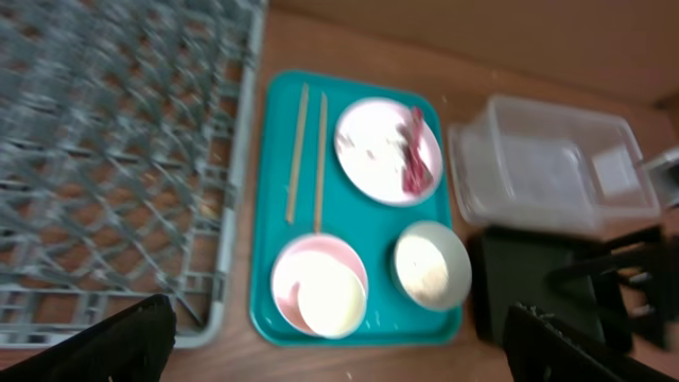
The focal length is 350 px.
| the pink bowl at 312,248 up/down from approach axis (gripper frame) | Down: 18.6 cm. |
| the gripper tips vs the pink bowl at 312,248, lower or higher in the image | Lower. |
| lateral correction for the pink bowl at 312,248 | Left. |
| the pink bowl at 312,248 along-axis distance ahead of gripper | 29.1 cm. |
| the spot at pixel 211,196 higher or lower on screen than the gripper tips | Higher. |
